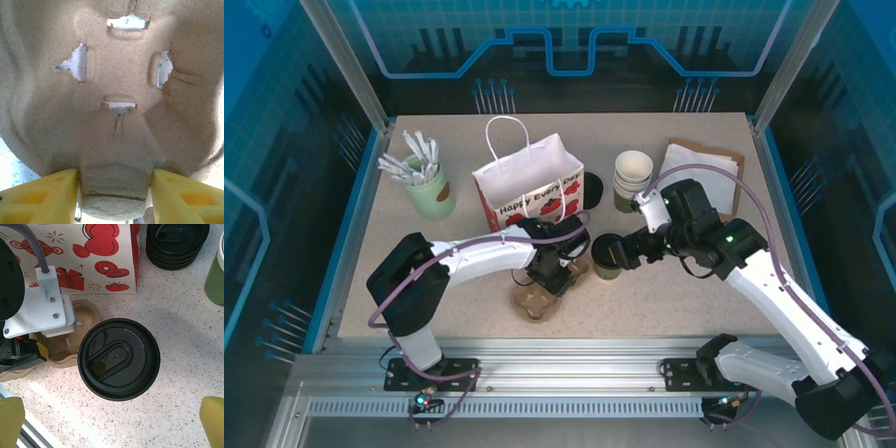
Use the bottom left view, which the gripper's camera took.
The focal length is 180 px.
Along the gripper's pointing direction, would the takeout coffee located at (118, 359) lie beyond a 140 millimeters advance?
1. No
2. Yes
1
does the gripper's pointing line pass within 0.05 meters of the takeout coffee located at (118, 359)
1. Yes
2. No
1
